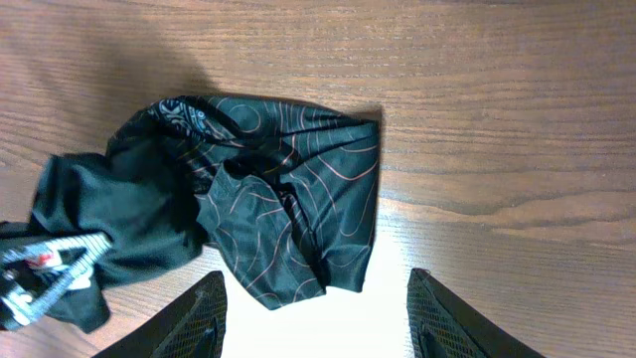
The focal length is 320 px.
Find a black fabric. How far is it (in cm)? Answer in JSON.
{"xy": [241, 174], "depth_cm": 31.7}
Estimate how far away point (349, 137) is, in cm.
29.3
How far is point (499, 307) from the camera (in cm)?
29.9
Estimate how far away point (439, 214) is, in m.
0.297
